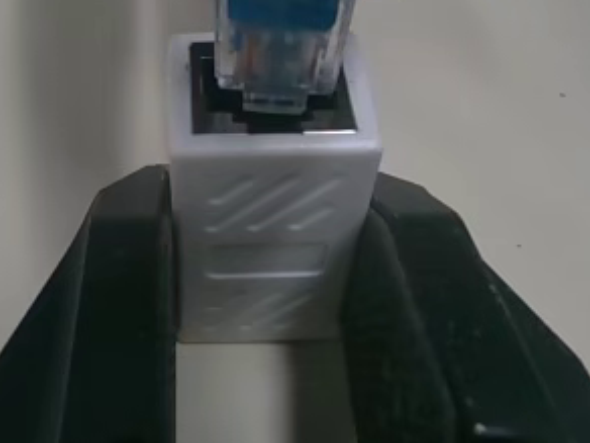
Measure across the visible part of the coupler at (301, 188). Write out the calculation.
Physical size ≈ 2.0 cm
Edge pixels: (172, 188), (372, 188)
Apparent size = 372 - 172 = 200 px
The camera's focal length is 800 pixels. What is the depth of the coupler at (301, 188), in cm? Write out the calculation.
Depth = focal length · physical size / apparent size = 800 · 2.0 / 200 = 8.0 cm
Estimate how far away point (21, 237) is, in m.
0.111
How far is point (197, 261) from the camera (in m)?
0.086
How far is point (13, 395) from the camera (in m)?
0.064
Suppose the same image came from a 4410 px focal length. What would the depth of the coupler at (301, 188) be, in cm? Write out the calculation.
Depth = focal length · physical size / apparent size = 4410 · 2.0 / 200 = 44.1 cm
